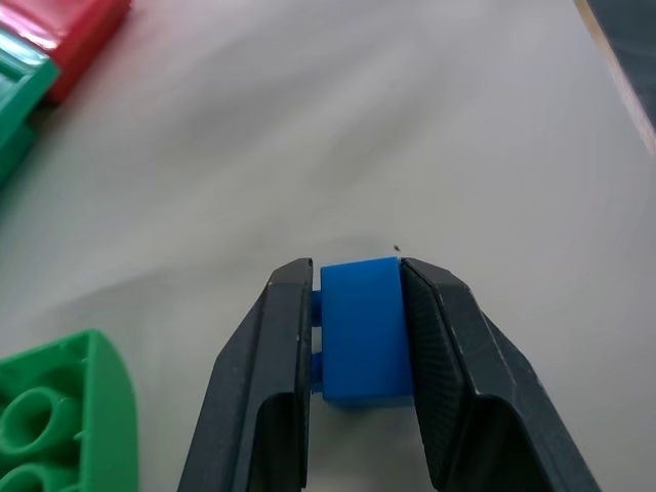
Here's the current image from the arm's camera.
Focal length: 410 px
Q1. Please report the distance between the lens and the surface at (627, 86). Reply in plain English.
A1. Its depth is about 6.2 in.

Q2. How far does the camera sit from the blue brick seen at (360, 326)? Reply in plain English.
A2. Close to 3.4 in.

Q3. Which one is more in the foreground, the surface at (73, 304) or the surface at (392, 400)? Reply in plain English.
A3. The surface at (392, 400), by the look of it.

Q4. Depth estimate for the surface at (374, 165), please. Reply in plain English.
A4. About 6.0 in.

Q5. Depth to the surface at (483, 345), please. Reply in plain English.
A5. About 2.5 in from the camera.

Q6. Range to the surface at (92, 472)? Reply in plain English.
A6. The surface at (92, 472) sits about 3.5 in away.

